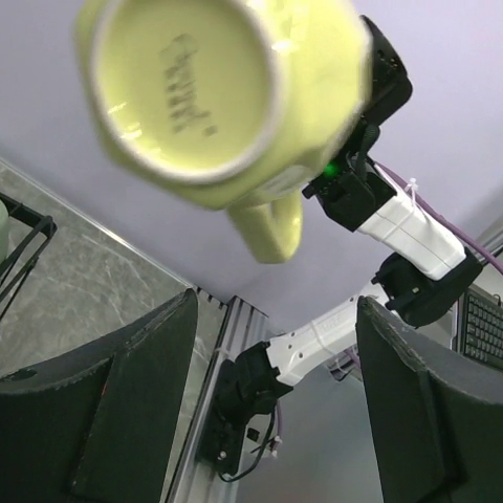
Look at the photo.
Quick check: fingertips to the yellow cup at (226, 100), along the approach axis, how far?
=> 20 millimeters
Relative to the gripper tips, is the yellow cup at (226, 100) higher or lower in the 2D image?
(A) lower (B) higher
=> (B)
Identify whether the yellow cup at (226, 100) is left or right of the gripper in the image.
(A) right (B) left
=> (B)
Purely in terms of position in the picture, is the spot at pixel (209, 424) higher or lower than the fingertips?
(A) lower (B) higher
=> (A)
